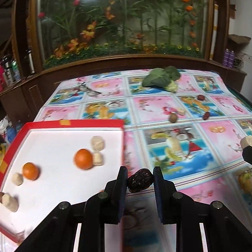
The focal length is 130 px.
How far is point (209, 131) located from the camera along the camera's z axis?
0.845ft

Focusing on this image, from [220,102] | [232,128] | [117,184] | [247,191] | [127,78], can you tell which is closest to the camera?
[117,184]

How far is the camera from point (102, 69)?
111.7 cm

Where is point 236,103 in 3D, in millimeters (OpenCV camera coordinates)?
(411, -97, 367)

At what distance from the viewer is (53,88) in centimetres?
116.2

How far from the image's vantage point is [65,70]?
3.508ft

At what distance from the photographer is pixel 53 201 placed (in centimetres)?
15.3

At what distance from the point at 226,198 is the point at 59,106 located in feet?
1.542

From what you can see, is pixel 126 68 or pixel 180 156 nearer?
pixel 180 156

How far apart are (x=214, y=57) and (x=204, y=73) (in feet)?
3.678

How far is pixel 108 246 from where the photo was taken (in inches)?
4.27

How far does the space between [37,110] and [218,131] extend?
4.918 feet

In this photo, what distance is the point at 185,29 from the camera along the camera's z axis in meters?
0.981

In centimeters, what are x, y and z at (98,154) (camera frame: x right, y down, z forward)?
(-4.3, 4.3, 20.2)

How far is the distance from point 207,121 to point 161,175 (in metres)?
0.263

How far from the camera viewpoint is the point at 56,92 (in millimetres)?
460

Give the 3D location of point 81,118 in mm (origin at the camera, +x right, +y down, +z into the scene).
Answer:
(-113, -19, 323)

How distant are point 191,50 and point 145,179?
142.7 cm

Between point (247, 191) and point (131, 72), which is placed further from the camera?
point (131, 72)

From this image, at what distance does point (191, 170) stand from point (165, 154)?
0.179 ft

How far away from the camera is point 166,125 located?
11.10 inches

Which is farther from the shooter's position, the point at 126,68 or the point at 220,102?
the point at 126,68

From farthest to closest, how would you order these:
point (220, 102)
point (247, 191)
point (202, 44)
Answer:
1. point (202, 44)
2. point (220, 102)
3. point (247, 191)
